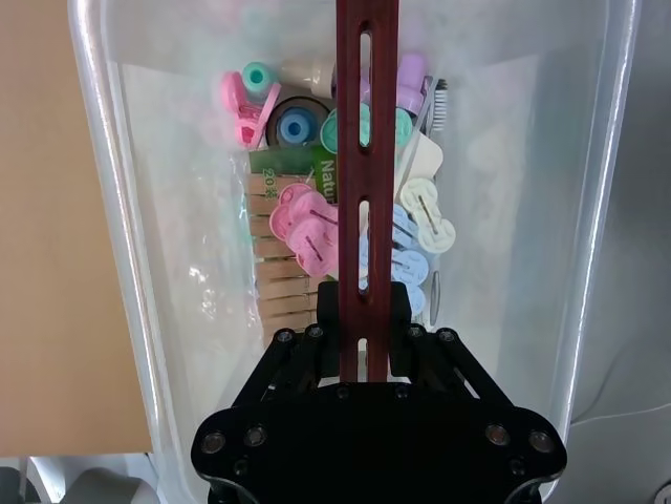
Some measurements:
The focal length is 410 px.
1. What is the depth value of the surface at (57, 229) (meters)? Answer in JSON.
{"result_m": 0.381}
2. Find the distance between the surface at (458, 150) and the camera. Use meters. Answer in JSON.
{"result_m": 0.311}
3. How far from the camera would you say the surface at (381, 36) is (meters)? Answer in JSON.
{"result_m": 0.134}
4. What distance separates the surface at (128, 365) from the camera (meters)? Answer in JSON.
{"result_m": 0.443}
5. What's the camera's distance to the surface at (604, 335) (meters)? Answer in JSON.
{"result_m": 0.999}
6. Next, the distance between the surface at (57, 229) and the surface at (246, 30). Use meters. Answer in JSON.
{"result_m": 0.258}
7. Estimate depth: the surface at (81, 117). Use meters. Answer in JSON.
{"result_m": 0.339}
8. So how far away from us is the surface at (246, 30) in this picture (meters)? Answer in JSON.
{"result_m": 0.278}
